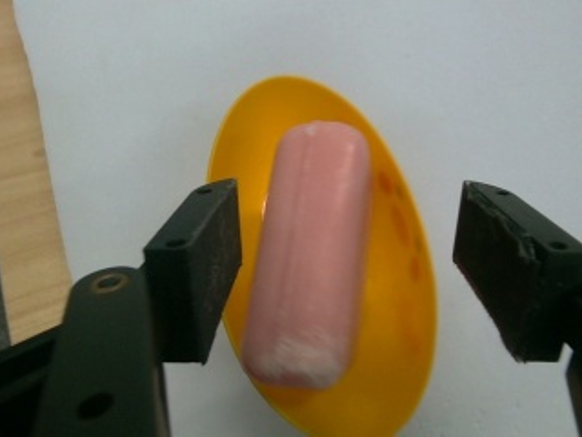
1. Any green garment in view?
No
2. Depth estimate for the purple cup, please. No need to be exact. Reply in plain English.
This image doesn't seem to have a purple cup in it.
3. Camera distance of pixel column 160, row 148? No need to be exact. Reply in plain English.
The camera is 201 millimeters from pixel column 160, row 148.
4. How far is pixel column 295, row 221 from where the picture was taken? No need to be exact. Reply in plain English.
About 129 millimeters.
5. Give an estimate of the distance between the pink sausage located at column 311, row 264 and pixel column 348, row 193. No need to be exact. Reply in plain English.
Roughly 27 millimeters in a straight line.
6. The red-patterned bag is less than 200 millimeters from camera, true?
I can't see the red-patterned bag here.
